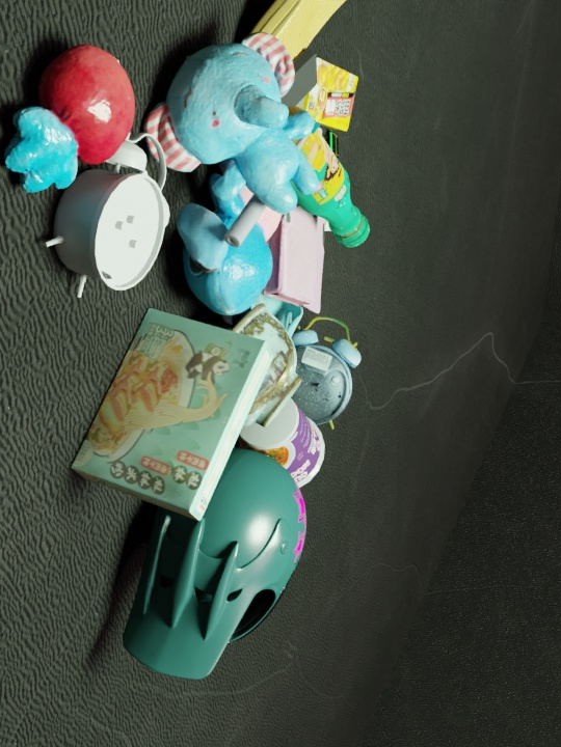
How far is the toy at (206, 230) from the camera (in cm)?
107.4
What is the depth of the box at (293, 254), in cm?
121.8
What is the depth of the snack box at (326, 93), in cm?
125.5
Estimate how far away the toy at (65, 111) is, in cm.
77.9
